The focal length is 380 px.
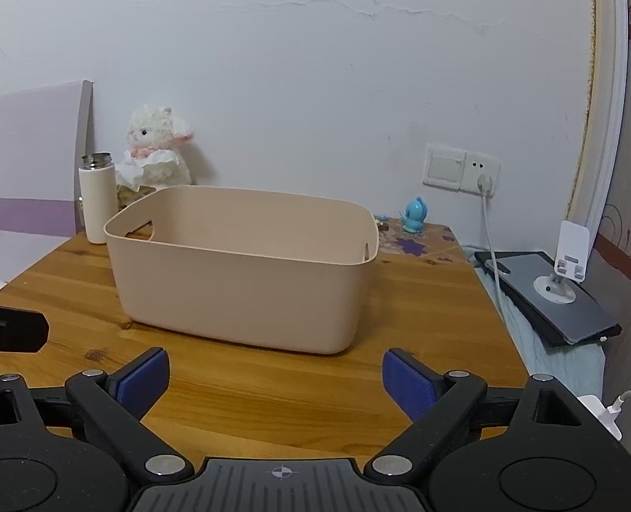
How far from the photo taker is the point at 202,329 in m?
0.387

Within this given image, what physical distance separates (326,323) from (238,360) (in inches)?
3.96

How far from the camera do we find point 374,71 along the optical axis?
715 mm

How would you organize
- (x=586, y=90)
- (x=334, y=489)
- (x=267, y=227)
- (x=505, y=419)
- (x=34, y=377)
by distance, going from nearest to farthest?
(x=334, y=489)
(x=505, y=419)
(x=34, y=377)
(x=267, y=227)
(x=586, y=90)

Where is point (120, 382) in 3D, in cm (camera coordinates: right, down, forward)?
(-5.2, 3.4, 8.9)

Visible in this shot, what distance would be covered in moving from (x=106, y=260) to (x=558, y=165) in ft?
3.123

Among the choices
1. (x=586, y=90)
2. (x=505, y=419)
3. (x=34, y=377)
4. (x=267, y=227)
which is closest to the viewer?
(x=505, y=419)

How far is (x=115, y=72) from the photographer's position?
0.734 meters

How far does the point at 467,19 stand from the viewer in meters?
0.644

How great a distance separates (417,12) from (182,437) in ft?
2.668

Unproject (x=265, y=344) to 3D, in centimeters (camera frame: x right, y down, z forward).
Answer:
(-5.1, 9.2, 38.8)

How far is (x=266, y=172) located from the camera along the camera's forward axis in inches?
32.41

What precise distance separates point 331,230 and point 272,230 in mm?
83

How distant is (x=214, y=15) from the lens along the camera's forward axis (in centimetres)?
67.7

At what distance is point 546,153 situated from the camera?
0.746 m

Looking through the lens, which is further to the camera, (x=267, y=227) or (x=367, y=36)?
(x=367, y=36)

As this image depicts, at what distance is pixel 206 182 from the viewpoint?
0.841 metres

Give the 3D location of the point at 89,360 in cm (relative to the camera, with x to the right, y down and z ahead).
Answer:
(-23.7, 11.1, 34.6)

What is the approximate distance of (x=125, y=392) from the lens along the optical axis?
8.9cm

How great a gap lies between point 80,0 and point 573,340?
126.3cm

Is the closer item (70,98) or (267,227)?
(267,227)

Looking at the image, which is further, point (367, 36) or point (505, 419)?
point (367, 36)

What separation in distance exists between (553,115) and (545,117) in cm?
2.3
